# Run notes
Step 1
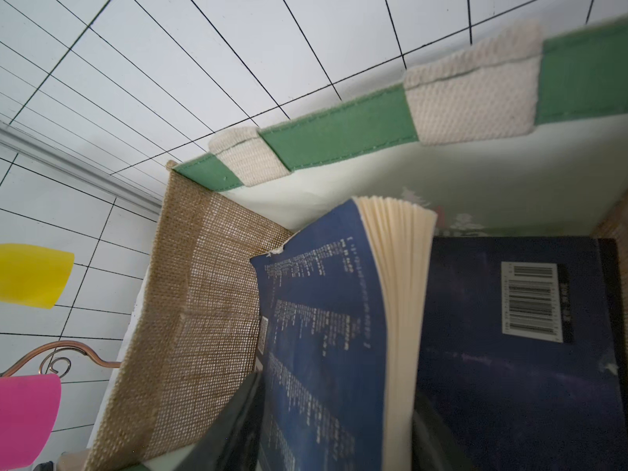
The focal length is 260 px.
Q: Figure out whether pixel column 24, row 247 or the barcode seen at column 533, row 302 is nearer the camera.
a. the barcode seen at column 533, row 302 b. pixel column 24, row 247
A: a. the barcode seen at column 533, row 302
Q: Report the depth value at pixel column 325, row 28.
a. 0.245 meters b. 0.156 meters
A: a. 0.245 meters
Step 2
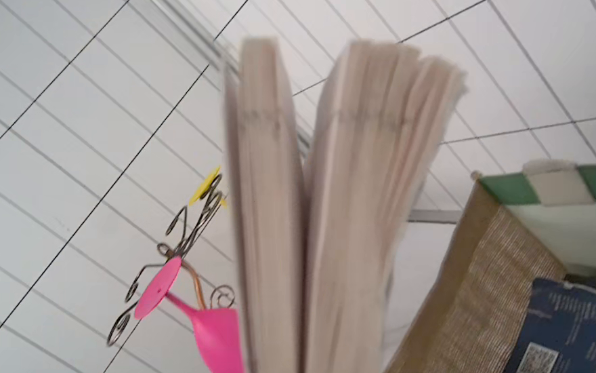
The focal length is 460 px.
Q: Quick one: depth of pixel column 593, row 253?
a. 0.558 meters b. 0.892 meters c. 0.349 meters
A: c. 0.349 meters
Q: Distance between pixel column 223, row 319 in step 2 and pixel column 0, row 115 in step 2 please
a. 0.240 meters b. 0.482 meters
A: b. 0.482 meters
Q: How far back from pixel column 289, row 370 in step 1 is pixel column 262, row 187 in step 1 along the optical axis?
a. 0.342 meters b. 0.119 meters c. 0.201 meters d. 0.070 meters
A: d. 0.070 meters
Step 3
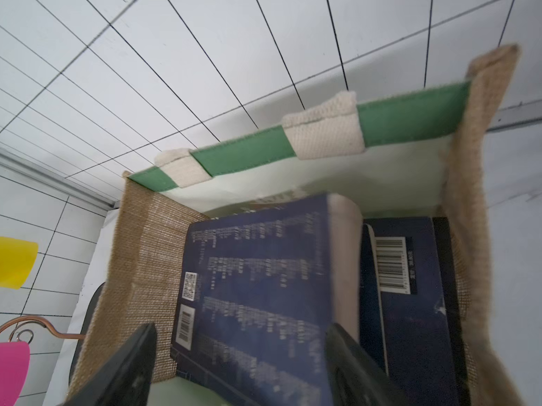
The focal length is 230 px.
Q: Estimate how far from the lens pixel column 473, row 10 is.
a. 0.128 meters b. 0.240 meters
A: b. 0.240 meters
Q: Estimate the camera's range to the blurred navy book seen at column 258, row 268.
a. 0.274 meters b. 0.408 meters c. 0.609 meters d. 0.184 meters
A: d. 0.184 meters
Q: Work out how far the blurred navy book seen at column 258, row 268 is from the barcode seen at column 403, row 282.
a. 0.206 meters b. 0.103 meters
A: b. 0.103 meters
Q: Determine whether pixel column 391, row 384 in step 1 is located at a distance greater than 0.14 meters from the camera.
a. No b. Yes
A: a. No
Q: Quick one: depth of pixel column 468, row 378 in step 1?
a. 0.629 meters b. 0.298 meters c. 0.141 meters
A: c. 0.141 meters
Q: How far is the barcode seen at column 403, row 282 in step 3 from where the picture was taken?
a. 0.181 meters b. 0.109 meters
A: a. 0.181 meters
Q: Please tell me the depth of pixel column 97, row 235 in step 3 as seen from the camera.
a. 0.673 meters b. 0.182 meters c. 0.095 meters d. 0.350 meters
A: a. 0.673 meters
